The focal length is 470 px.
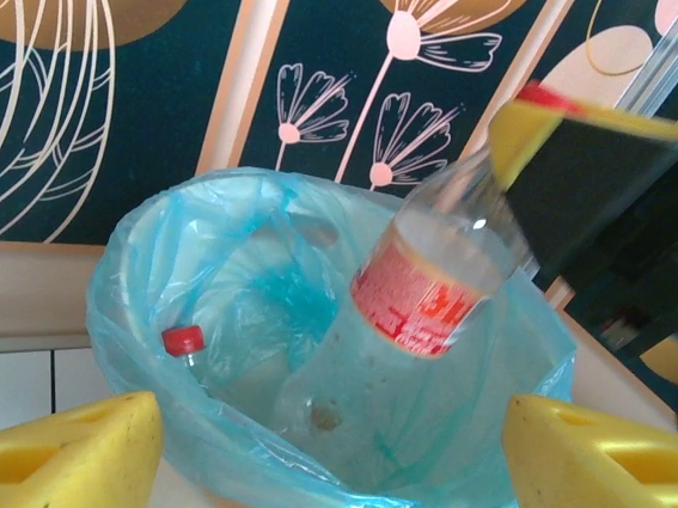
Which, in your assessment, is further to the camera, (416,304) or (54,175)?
(54,175)

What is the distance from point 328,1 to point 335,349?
34.5cm

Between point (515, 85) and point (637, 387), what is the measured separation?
49.2 cm

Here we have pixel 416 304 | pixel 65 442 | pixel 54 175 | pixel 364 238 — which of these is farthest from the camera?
pixel 54 175

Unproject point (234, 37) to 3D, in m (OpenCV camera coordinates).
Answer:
(-0.096, -0.199, 0.426)

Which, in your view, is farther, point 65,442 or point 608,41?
point 608,41

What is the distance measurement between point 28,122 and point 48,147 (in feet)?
0.088

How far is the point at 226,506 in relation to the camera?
6.65 inches

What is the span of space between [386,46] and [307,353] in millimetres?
329

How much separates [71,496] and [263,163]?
1.584ft

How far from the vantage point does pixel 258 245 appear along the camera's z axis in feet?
1.211

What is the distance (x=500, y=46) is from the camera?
0.566m

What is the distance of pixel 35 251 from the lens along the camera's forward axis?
18.52 inches

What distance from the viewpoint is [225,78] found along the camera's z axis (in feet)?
1.464

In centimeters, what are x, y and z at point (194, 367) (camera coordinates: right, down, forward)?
(-11.3, 8.9, 36.9)

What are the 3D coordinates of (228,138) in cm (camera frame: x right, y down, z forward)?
(-11.5, -12.1, 48.7)

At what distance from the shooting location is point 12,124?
15.38 inches

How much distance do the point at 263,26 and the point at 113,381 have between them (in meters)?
0.360

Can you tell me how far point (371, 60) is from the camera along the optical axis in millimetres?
503

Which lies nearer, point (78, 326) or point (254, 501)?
point (254, 501)

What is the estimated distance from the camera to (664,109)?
705mm

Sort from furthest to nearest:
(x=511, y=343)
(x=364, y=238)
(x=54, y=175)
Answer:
(x=54, y=175) → (x=364, y=238) → (x=511, y=343)

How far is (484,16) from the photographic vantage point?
529 mm
